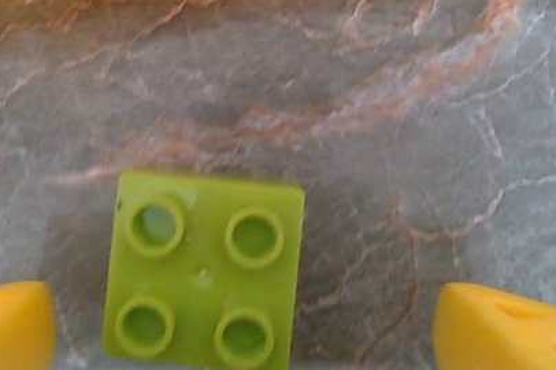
Operator: Alignment to the small lime green brick, two components please: lateral and vertical. Answer in inches.
Robot: It needs 0.2 inches to the left and 0.4 inches up.
Operator: The small lime green brick — depth, in inches?
Robot: Somewhere near 3.5 inches.
